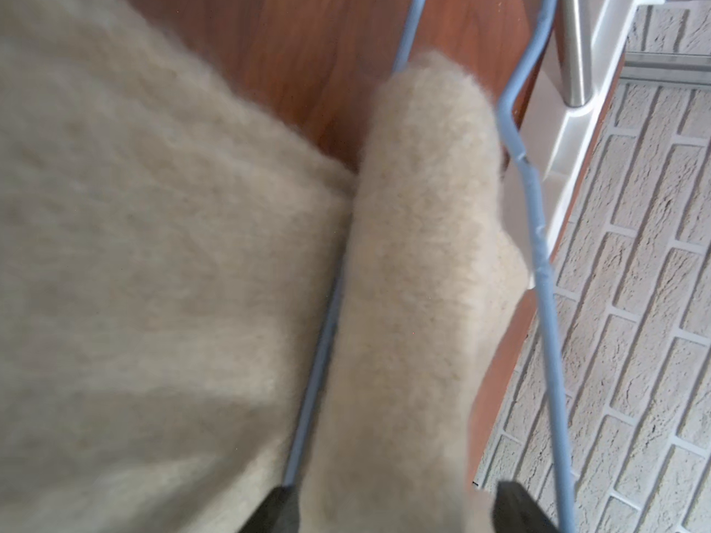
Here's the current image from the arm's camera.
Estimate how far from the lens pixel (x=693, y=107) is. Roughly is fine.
Depth: 52 cm.
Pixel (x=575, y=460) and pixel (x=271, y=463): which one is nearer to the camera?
Pixel (x=271, y=463) is nearer the lens.
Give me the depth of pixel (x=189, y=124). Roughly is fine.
Approximately 7 cm.
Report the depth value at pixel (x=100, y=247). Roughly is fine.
It's about 7 cm away.
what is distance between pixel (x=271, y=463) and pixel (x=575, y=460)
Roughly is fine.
~64 cm
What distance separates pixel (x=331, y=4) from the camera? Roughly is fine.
10 cm or so.
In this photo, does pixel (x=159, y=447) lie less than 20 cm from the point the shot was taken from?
Yes.
